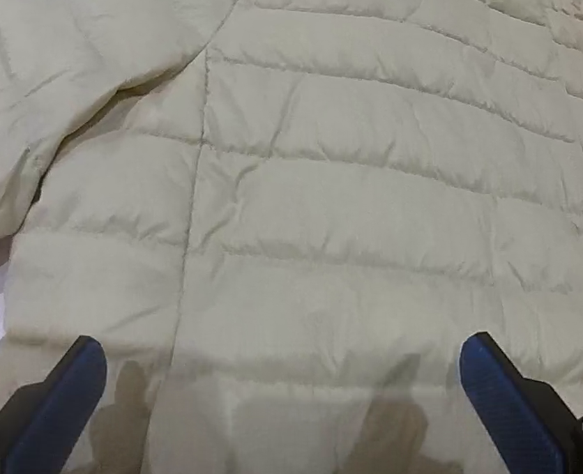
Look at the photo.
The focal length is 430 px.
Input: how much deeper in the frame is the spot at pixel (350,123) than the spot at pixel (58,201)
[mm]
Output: It's 32 millimetres farther away.
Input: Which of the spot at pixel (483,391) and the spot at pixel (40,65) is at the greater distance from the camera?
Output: The spot at pixel (40,65) is more distant.
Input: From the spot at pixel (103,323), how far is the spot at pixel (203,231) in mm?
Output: Close to 48 millimetres.
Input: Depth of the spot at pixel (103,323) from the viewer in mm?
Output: About 131 millimetres.
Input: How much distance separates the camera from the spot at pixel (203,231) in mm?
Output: That's 150 millimetres.
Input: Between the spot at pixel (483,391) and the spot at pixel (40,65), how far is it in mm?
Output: Close to 210 millimetres.
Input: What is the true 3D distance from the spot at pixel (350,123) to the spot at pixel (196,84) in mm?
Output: Roughly 68 millimetres.
